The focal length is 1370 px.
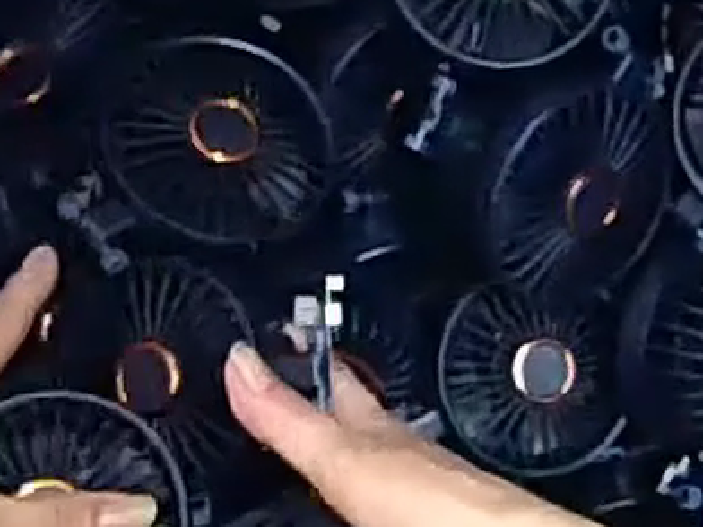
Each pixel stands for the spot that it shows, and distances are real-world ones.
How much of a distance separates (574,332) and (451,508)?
16.5cm

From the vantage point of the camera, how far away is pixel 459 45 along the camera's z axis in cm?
52.6

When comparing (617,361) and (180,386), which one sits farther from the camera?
(617,361)

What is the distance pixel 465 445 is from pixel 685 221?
129 mm

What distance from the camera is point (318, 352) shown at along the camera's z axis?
49.3 centimetres

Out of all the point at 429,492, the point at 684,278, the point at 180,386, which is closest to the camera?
the point at 429,492

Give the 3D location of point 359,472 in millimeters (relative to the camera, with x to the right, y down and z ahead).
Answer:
(3, 67, 440)

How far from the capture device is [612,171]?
52.2 centimetres

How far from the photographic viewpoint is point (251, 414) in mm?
450

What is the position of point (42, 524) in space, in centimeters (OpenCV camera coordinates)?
(-9.4, 8.0, 42.8)

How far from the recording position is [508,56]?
0.525m

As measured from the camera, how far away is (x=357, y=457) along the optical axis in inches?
17.43

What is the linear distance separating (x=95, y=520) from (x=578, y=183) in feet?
0.698

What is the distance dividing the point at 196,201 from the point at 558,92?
143 mm

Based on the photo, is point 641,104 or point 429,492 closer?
point 429,492

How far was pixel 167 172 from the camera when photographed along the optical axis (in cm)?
52.9

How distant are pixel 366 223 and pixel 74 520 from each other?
209 mm

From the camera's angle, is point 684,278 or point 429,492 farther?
point 684,278

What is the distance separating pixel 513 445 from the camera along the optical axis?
563 millimetres

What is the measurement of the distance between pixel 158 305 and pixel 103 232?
0.033 m

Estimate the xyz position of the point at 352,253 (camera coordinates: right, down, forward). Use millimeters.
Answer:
(1, -4, 583)

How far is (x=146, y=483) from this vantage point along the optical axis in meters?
0.471

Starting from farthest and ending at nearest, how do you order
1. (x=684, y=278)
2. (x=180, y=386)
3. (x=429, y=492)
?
(x=684, y=278) → (x=180, y=386) → (x=429, y=492)
